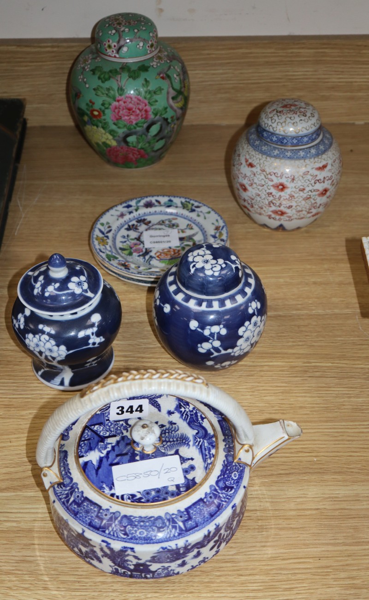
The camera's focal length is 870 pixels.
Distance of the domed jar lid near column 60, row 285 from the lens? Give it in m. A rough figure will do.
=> 0.78m
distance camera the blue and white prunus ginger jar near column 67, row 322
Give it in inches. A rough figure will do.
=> 31in
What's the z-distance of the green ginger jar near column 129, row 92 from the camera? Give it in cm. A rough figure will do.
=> 104cm
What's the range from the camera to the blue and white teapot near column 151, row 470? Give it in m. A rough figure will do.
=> 0.70m
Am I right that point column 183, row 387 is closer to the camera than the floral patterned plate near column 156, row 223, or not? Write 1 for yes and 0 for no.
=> 1
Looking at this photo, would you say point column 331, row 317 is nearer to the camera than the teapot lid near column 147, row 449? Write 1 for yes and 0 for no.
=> 0
